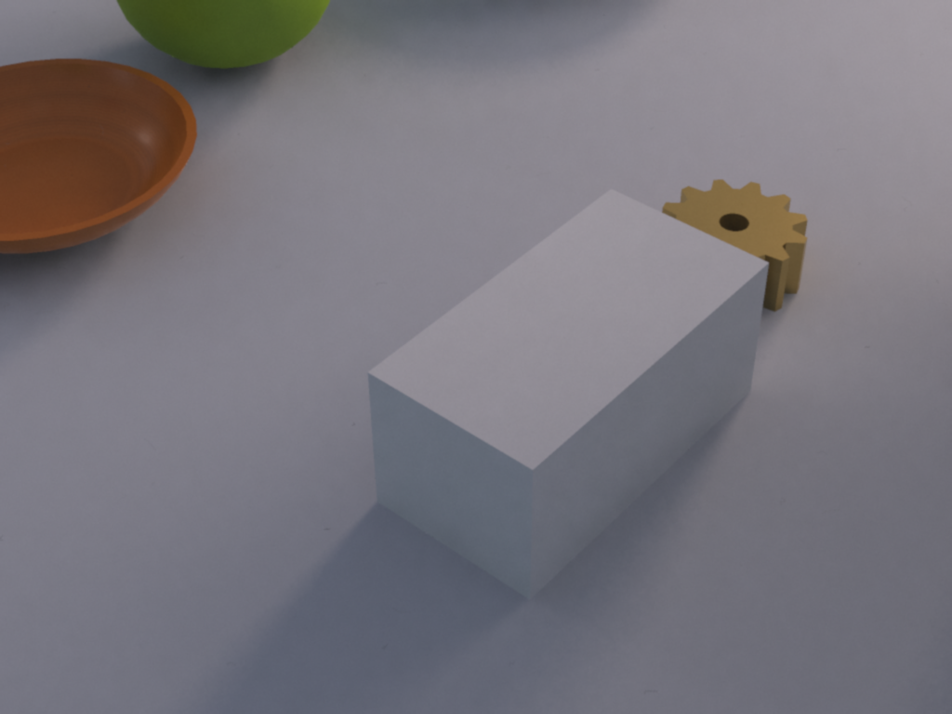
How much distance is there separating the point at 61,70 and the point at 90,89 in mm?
11

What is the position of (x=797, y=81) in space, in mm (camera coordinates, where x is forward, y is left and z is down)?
(533, -107, -92)

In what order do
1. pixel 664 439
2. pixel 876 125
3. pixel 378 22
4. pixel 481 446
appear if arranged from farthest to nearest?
pixel 378 22
pixel 876 125
pixel 664 439
pixel 481 446

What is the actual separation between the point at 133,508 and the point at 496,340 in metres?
0.099

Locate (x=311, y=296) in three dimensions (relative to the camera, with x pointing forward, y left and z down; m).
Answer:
(0.452, 0.046, -0.017)

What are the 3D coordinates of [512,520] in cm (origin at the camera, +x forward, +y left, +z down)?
(35.6, -0.8, 3.6)

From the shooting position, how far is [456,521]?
0.373 meters

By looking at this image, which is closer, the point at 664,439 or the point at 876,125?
the point at 664,439

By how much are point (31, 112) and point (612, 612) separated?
0.260m

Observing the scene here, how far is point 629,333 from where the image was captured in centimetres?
37.4

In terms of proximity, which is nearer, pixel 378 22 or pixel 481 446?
pixel 481 446

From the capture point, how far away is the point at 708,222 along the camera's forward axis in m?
0.446

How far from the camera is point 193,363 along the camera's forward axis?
1.415 feet

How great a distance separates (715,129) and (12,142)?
0.222m

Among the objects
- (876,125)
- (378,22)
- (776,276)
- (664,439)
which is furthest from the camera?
(378,22)

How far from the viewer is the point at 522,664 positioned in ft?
1.167

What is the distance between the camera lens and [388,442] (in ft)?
1.229

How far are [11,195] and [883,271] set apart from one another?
0.258 m

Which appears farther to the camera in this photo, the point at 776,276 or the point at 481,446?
the point at 776,276

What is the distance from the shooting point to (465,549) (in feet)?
1.236

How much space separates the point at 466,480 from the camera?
1.183 feet

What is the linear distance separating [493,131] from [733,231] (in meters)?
0.097

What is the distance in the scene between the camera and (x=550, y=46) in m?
0.551
